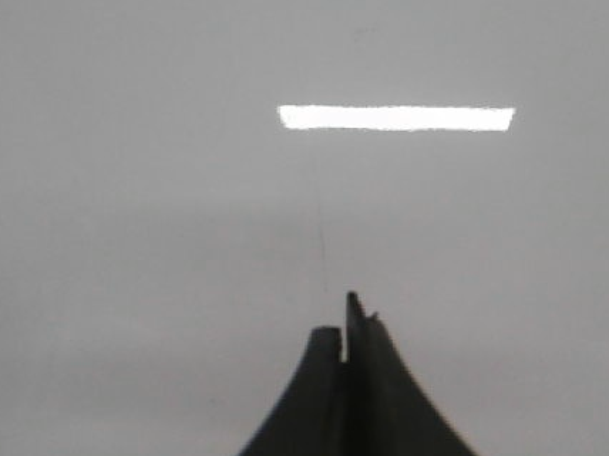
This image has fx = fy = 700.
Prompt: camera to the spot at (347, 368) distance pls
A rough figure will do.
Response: 10 cm

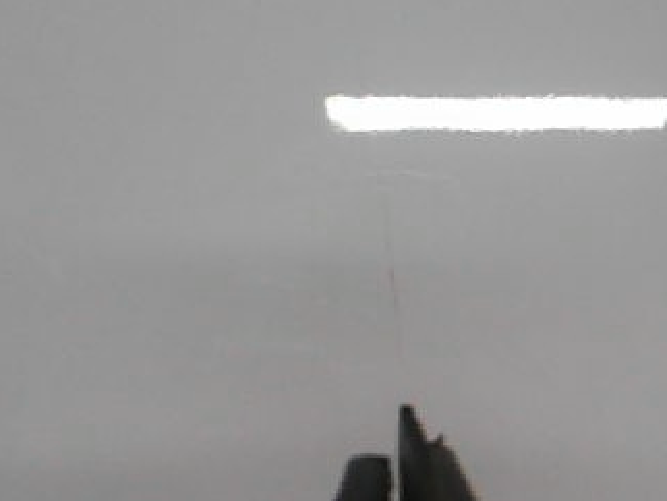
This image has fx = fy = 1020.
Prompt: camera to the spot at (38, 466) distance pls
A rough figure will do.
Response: 33 cm

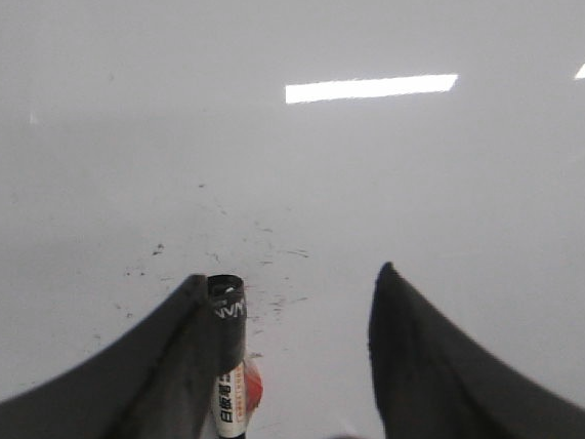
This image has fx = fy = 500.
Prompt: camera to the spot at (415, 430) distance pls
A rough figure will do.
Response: 9 cm

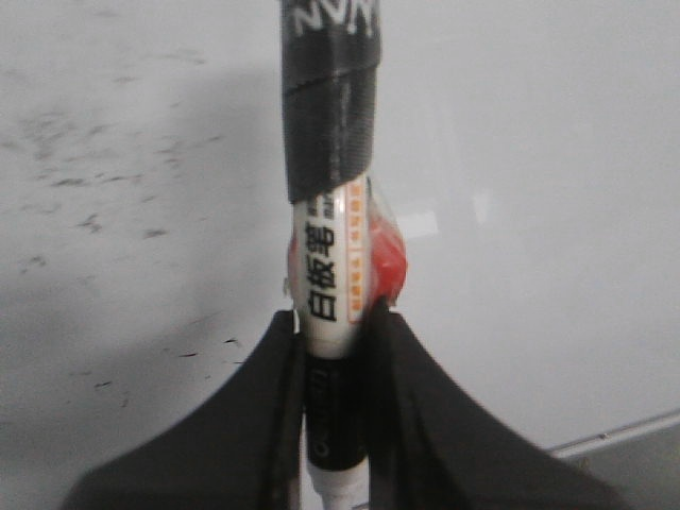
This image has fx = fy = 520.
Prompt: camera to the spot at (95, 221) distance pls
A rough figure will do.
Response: 18 cm

